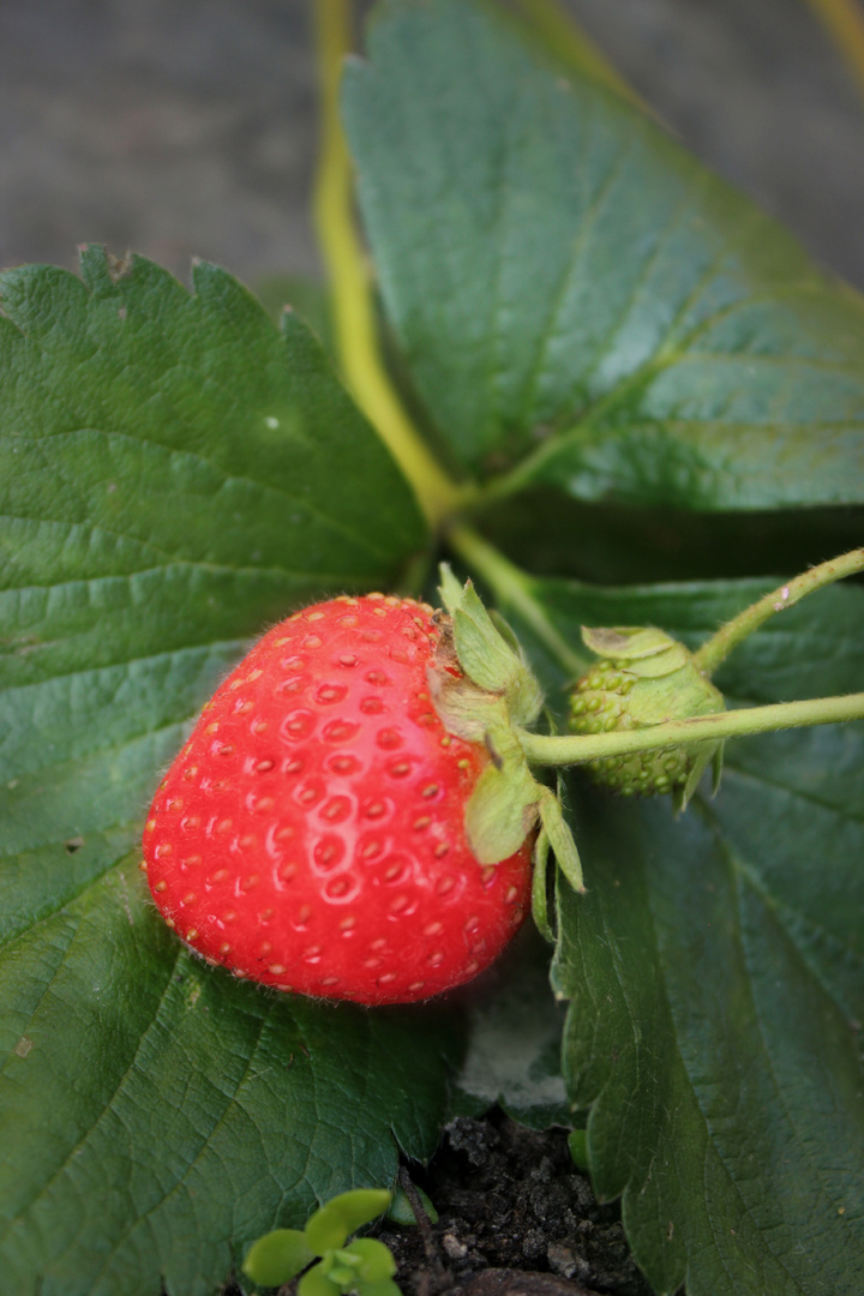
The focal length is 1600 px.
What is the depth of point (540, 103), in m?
0.185
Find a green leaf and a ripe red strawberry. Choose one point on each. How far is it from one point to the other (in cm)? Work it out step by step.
Green leaf: pixel (345, 1217), depth ≈ 12.5 cm
Ripe red strawberry: pixel (333, 820), depth ≈ 12.7 cm
Difference in the image plane ≈ 3.1 cm
Depth difference = 12.7 - 12.5 = 0.2 cm
Total distance = √(difference in the image plane² + depth difference²) = √(3.1² + 0.2²) = 3.1 cm
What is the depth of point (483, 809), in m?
0.128
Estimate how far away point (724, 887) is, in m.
0.160
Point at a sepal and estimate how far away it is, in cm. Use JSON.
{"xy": [489, 651], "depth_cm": 13.2}
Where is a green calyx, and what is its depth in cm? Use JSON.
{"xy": [491, 719], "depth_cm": 13.0}
